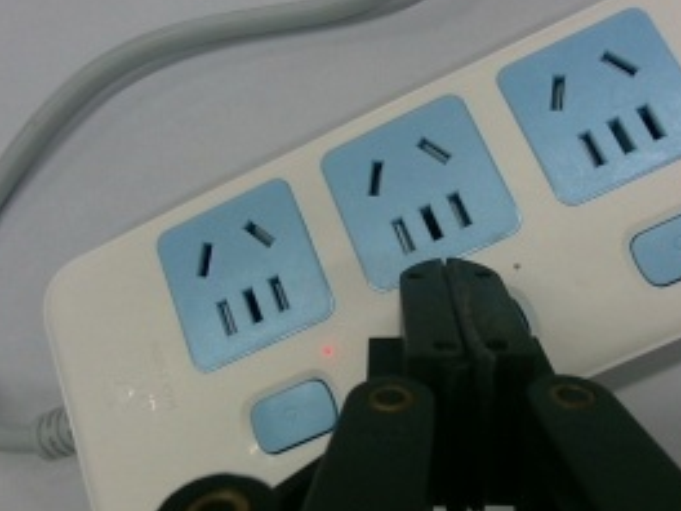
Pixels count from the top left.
Would you say the point at [210, 357] is behind the point at [589, 339], depth-wise, from the camera's view?
a) Yes b) No
Answer: a) Yes
Which of the point at [197, 1] or the point at [470, 329] is the shorter distance from the camera?
a) the point at [470, 329] b) the point at [197, 1]
Answer: a) the point at [470, 329]
How far does the camera sit from the white power strip near [460, 218]?
a) 5.8 centimetres b) 11.3 centimetres
Answer: b) 11.3 centimetres
what is distance of the point at [653, 310] to the camera
a) 14.6 centimetres b) 21.6 centimetres c) 9.9 centimetres d) 6.7 centimetres
Answer: c) 9.9 centimetres
